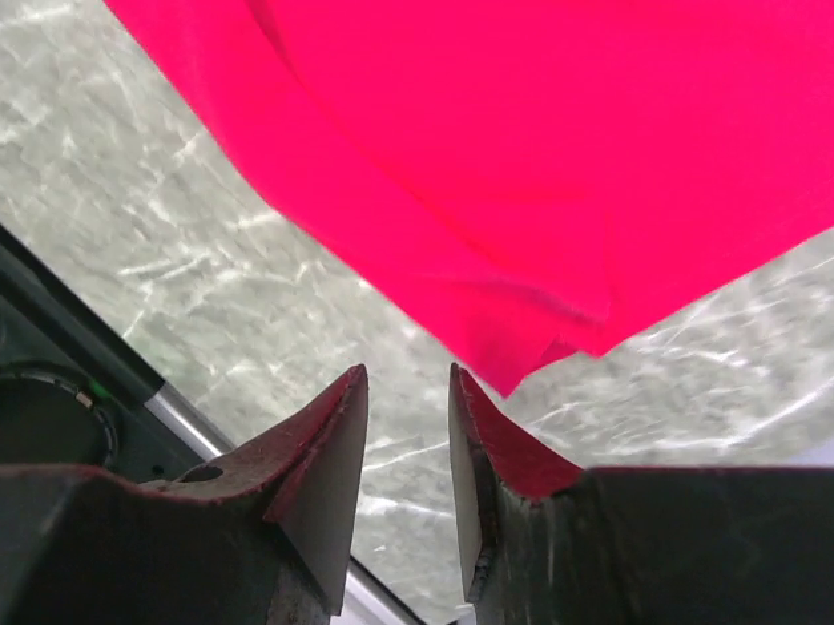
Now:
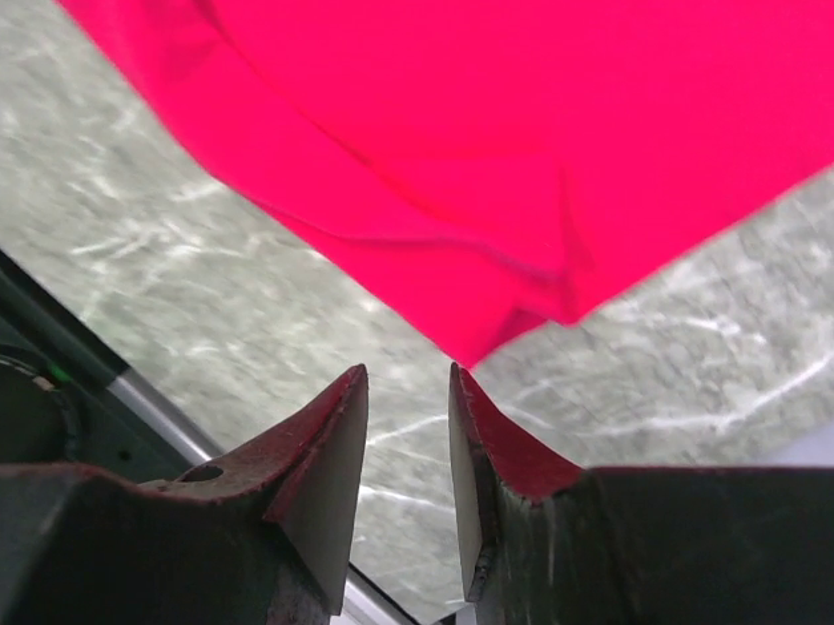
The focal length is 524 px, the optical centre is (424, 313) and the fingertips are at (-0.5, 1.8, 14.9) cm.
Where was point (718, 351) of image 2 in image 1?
[725, 382]
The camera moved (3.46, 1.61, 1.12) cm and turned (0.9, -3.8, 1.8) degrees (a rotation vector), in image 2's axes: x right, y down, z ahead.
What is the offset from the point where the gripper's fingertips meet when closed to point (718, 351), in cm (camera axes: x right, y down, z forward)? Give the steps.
In image 1: (725, 382)
Lens distortion: small
With the camera's turn undone = (725, 382) rotated by (-0.9, 3.8, -1.8) degrees = (776, 383)
Disparity in x = 776 − 718 = 58 px
Pixels from centre = 776 − 424 = 352 px
Depth = (focal length × move right − pixels from centre × move ahead) ÷ disparity = (524 × 3.46 − 352 × 1.12) ÷ 58 = (1813.04 − 394.24) ÷ 58 = 1418.8 ÷ 58 = 24.5 cm
Right of the camera ≈ 13.9 cm
Down from the camera ≈ 1.8 cm
Offset = (right, down, depth) − fingertips = (13.9, 1.8, 24.5) − (-0.5, 1.8, 14.9) = (14.4, 0.0, 9.6) cm
Is that point where the fingertips would close? no
